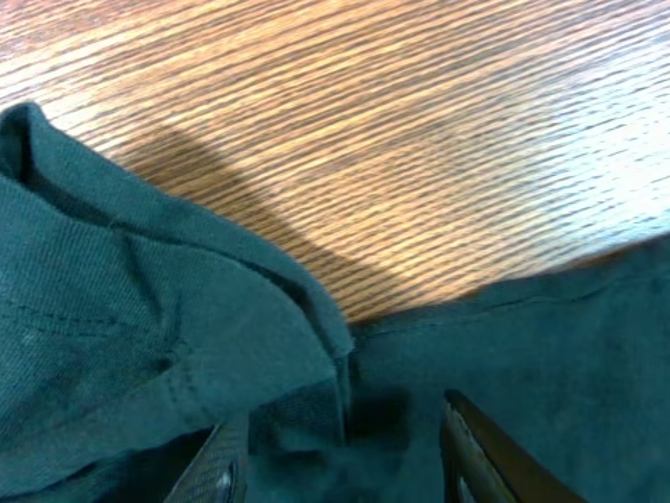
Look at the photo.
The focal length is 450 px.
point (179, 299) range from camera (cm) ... 9.1
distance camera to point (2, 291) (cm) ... 8.2
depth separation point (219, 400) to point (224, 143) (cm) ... 2.4
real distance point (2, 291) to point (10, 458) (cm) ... 3.4
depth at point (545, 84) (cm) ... 11.4
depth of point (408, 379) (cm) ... 10.5
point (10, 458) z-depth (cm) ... 8.9
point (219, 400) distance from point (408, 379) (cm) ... 4.3
